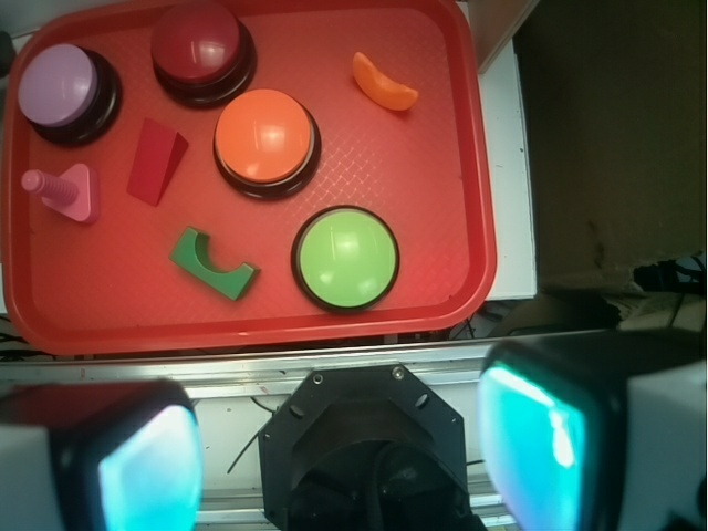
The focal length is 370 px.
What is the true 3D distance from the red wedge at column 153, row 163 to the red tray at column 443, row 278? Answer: 0.269 meters.
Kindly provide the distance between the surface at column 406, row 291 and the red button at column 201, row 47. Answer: 0.261 meters.
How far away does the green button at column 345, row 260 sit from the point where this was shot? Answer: 0.269 meters.
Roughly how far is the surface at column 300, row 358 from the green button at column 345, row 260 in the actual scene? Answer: 0.096 meters.
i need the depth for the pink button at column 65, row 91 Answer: 0.279 meters.
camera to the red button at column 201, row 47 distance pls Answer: 0.282 meters.
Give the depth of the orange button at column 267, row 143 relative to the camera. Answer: 0.280 meters.
